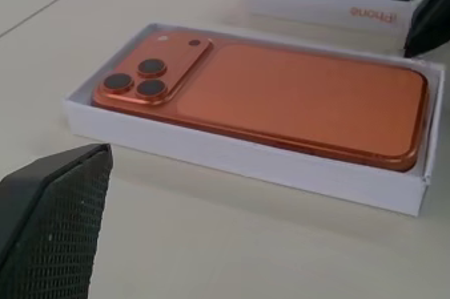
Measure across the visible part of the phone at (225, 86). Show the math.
Actual size ≈ 15.4 cm
Edges: (115, 66), (422, 122)
Size in the image = √((422 - 115)² + (122 - 66)²) = 312 px
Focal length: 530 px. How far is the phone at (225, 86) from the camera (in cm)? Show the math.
Distance = focal length × actual size / size in the image = 530 × 15.4 / 312 = 26.2 cm
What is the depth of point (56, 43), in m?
0.342
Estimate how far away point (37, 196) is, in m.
0.072
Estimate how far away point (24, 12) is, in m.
0.379
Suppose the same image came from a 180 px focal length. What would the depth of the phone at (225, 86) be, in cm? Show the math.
Distance = focal length × actual size / size in the image = 180 × 15.4 / 312 = 8.9 cm
